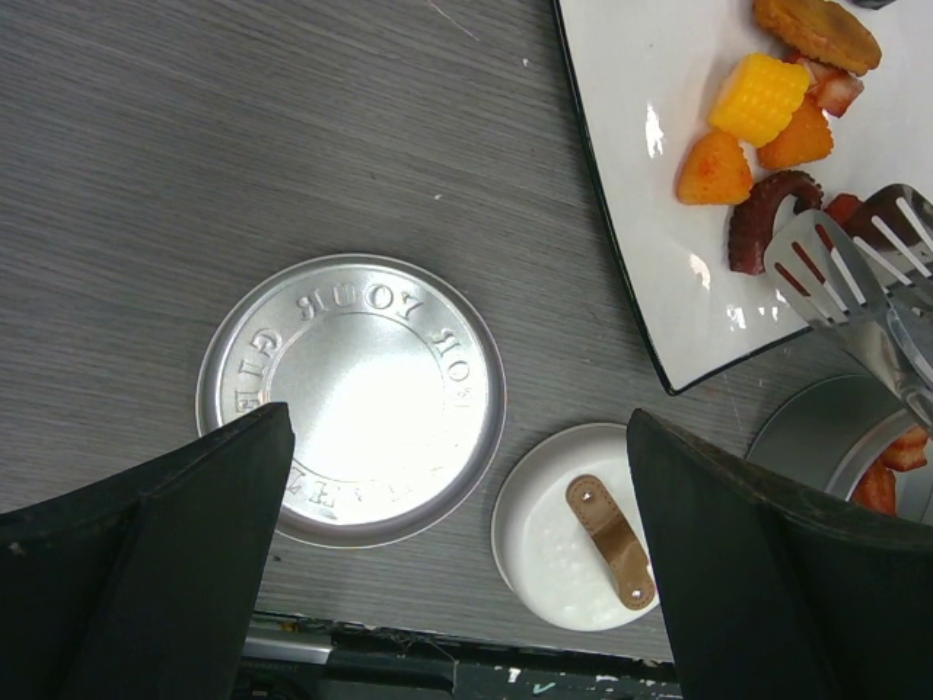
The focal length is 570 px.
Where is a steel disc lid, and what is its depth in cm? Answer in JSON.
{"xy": [384, 363], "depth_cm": 27.0}
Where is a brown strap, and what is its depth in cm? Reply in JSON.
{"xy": [591, 502], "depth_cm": 27.5}
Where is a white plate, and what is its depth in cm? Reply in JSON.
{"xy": [649, 61], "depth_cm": 25.8}
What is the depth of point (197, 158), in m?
0.239
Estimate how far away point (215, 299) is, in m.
0.250
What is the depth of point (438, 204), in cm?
26.3
